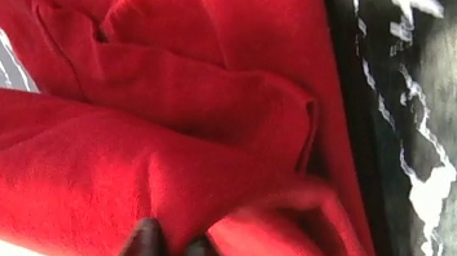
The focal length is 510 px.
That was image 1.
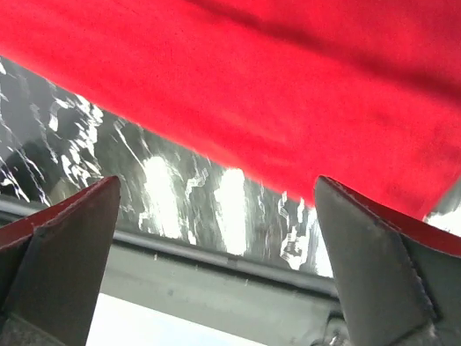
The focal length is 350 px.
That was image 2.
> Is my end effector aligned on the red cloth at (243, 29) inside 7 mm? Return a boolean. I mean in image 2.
false
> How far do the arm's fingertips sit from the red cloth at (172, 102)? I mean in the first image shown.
72 mm
